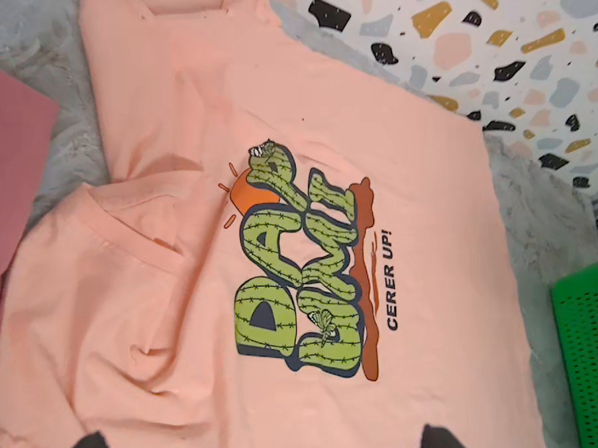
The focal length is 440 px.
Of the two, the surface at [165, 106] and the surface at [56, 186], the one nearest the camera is the surface at [56, 186].
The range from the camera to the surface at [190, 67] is four hundred eighteen millimetres.
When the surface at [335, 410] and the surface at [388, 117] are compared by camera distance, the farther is the surface at [388, 117].
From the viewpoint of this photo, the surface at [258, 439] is three hundred fifty-eight millimetres away.
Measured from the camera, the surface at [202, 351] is three hundred fifty-two millimetres away.
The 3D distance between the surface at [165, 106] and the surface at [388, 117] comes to three hundred one millimetres.
